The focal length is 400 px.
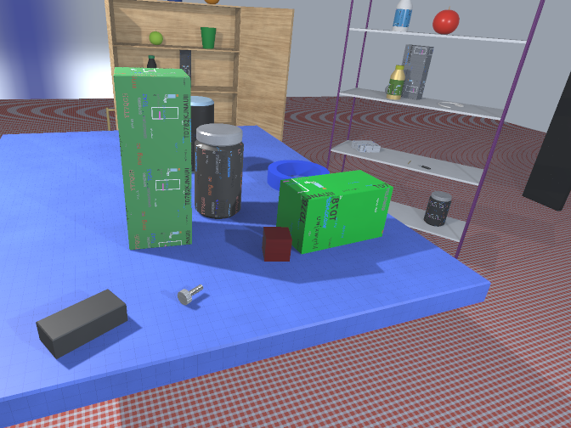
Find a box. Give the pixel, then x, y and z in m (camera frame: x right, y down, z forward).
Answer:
(81, 323), at (-0.165, 0.089, 0.311)

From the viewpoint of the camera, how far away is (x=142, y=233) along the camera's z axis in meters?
0.446

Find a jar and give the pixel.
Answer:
[218,170]

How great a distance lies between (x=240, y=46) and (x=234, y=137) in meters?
1.626

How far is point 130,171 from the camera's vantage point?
410 mm

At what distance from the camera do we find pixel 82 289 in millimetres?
380

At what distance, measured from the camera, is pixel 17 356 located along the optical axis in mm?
299

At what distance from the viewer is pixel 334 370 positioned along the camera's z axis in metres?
1.224

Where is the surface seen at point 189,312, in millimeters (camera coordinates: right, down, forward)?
(-90, 92, 367)

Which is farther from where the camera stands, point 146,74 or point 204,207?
point 204,207

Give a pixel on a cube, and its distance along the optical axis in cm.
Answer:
[276,244], 45.0 cm

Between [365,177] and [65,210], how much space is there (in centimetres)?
40.6

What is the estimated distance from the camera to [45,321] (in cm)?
30.8

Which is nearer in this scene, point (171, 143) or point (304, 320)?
point (304, 320)

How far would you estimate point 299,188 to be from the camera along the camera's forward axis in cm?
47.5

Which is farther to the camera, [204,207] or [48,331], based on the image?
[204,207]

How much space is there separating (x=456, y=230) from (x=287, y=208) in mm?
1327

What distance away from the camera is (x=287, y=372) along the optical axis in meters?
1.196

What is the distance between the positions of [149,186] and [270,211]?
0.202 meters

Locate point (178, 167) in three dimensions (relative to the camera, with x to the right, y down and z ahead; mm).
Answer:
(-117, -51, 427)
